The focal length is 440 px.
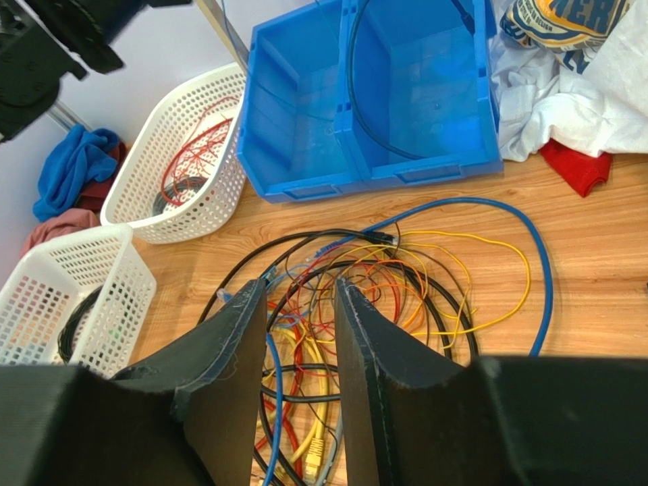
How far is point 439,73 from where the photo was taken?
22.51 inches

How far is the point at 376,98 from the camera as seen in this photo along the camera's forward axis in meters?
0.547

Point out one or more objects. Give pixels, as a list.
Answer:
- black cable [352,92]

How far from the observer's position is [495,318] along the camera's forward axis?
16.10 inches

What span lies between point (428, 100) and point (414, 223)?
17.4 cm

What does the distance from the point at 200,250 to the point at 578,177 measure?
495 millimetres

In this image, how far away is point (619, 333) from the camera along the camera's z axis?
1.180 feet

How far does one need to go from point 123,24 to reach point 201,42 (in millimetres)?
482

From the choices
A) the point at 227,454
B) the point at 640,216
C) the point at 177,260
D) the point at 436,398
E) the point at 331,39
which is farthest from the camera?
the point at 177,260

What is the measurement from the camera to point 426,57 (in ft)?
1.924

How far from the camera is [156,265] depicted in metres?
0.683

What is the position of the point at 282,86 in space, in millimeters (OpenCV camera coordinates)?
(-63, -233, 642)

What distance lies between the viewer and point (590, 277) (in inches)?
15.48

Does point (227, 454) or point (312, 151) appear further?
point (312, 151)

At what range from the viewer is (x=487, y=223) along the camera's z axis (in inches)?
18.44

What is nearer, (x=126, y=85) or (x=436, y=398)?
(x=436, y=398)

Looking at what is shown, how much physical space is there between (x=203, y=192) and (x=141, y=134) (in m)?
0.292

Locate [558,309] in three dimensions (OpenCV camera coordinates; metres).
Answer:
(0.204, 0.058, 0.390)
